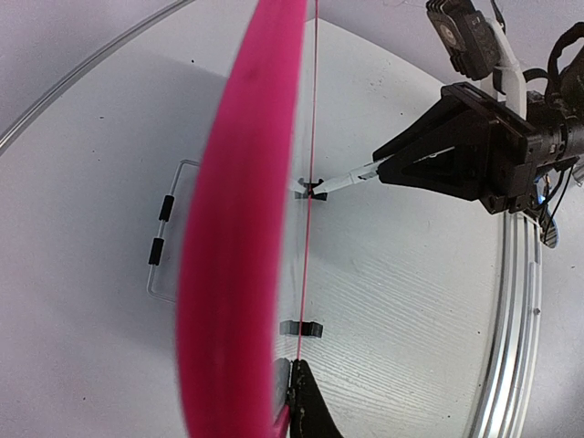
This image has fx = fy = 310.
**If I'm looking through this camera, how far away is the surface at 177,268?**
~12 in

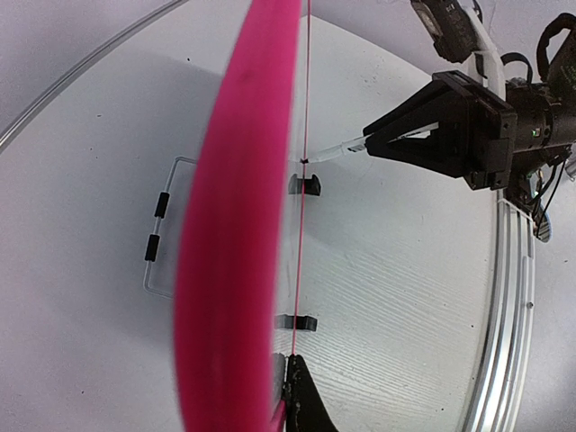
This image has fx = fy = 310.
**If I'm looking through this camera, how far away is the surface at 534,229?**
~17 in

